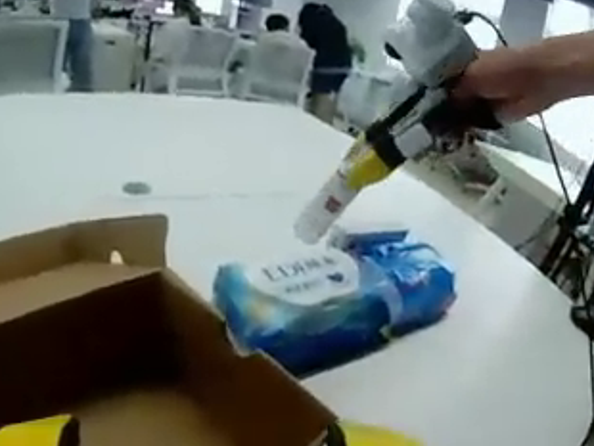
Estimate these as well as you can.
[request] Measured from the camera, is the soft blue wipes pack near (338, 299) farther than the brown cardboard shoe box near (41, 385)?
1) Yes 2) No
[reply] 1)
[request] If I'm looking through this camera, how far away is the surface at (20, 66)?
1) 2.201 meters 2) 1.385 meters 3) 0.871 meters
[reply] 2)
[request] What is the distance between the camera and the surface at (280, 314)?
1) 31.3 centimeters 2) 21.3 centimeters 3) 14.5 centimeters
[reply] 1)
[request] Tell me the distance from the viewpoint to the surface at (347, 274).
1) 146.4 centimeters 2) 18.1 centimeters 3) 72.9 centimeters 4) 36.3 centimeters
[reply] 4)
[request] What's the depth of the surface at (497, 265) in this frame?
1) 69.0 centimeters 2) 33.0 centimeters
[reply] 1)
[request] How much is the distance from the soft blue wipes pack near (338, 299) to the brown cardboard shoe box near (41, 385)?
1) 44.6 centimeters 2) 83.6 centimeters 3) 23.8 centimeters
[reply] 3)
